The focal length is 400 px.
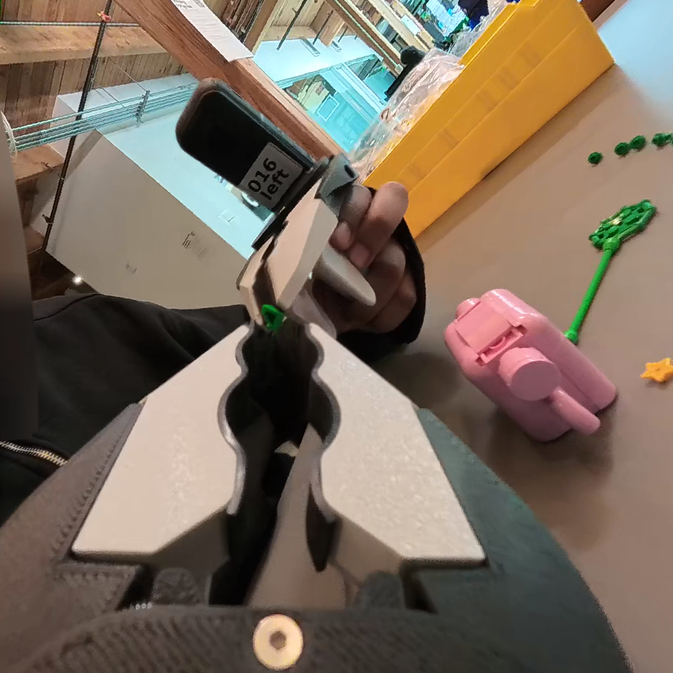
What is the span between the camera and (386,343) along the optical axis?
1.184 ft

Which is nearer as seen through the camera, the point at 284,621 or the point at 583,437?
the point at 284,621

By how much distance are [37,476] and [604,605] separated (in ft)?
1.02

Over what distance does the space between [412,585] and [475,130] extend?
51.0 centimetres

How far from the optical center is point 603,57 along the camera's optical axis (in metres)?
0.43

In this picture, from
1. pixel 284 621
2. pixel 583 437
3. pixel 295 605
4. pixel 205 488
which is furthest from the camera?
pixel 295 605

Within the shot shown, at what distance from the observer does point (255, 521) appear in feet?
0.96

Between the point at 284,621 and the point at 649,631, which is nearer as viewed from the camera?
the point at 284,621

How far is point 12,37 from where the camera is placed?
278.6cm

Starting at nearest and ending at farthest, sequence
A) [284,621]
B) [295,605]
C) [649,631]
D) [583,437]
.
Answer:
1. [284,621]
2. [649,631]
3. [583,437]
4. [295,605]

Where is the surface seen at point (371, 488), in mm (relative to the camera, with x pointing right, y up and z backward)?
(6, -28, -74)

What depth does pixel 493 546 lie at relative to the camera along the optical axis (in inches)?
2.64

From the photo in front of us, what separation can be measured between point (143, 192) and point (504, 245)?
4.51 m

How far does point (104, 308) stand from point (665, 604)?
1.387 ft

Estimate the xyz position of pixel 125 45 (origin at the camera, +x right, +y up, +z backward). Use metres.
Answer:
(-2.057, 2.782, -3.854)

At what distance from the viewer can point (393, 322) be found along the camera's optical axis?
26.4 centimetres

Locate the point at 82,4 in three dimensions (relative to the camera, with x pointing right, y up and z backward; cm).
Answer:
(-218.4, 281.0, -337.6)

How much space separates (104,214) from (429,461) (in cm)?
504.7

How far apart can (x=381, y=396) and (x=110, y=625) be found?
70 millimetres

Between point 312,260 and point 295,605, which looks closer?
point 312,260

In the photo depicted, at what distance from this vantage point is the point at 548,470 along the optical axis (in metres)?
0.17

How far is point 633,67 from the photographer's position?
1.303 feet

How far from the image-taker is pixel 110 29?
3.80 m
